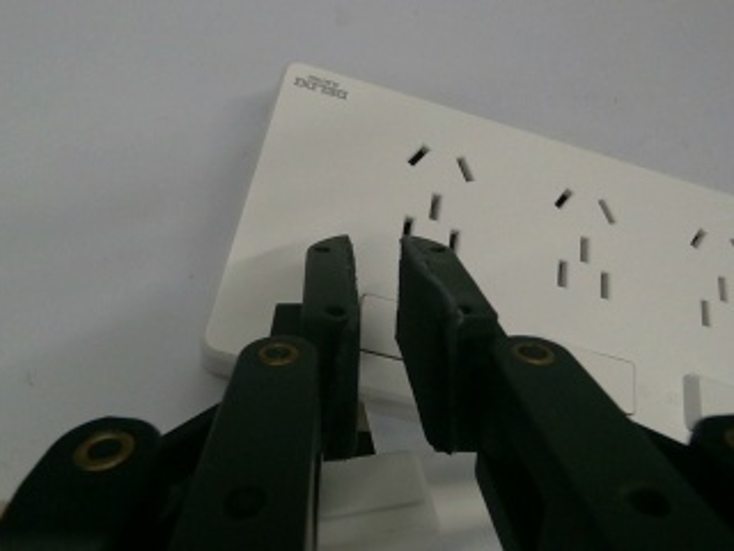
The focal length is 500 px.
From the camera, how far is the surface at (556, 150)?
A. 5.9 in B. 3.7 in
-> A
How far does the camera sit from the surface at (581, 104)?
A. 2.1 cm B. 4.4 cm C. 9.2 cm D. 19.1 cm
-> D
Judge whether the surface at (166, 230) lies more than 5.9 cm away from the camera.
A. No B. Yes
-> B
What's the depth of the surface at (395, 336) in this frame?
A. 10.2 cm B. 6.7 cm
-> A
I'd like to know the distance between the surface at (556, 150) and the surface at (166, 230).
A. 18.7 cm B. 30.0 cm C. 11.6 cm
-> C
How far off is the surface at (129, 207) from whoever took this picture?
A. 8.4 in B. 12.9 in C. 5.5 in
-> C
